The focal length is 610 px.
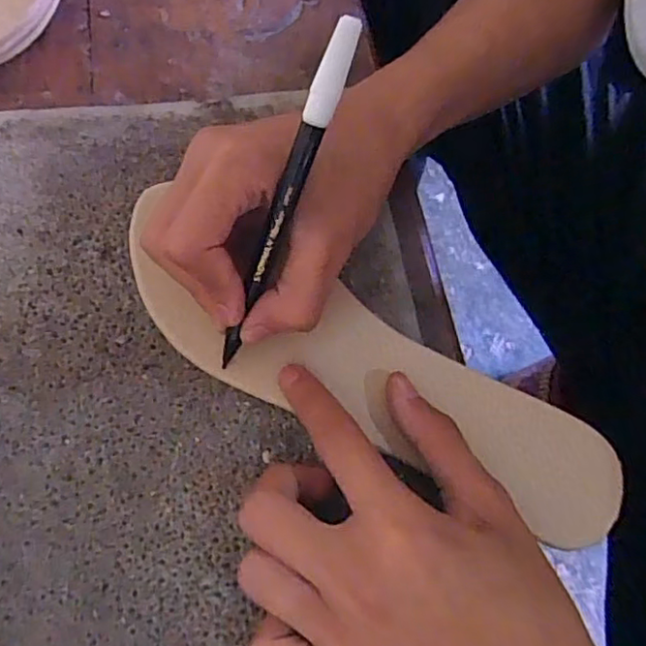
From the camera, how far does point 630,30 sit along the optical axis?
1.108 ft

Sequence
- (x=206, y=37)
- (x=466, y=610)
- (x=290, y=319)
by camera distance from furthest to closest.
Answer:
(x=206, y=37), (x=290, y=319), (x=466, y=610)

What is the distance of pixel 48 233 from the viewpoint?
280mm

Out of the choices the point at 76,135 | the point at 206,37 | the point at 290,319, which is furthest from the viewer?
the point at 206,37

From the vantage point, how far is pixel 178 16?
0.351m

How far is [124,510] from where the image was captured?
0.825 ft

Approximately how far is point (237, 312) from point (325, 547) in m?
0.092

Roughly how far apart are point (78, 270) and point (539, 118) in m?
0.349

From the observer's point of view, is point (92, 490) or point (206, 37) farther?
point (206, 37)

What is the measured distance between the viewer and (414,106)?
0.881 ft

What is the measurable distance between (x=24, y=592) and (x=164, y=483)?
0.213 ft

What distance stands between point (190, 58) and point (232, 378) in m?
0.199

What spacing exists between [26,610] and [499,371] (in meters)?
0.628

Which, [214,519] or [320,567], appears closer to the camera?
[320,567]

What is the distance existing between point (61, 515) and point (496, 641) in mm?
165

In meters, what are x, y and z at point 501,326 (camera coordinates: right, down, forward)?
(0.213, 0.001, 0.787)

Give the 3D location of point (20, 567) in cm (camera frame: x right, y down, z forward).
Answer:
(-11.9, 9.5, 23.8)

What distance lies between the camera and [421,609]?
214 mm

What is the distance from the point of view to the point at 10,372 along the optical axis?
0.257 metres

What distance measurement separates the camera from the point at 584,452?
280 mm

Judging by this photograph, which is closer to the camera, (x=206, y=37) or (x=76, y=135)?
(x=76, y=135)

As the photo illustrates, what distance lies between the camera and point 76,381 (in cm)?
26.3

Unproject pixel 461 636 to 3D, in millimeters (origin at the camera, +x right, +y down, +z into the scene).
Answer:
(42, 98, 213)
